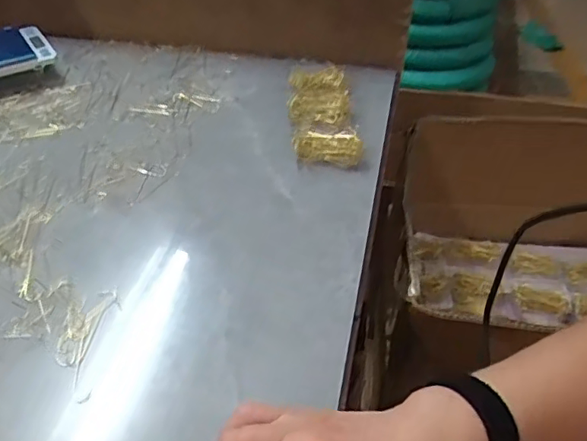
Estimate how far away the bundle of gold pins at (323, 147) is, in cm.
59.8
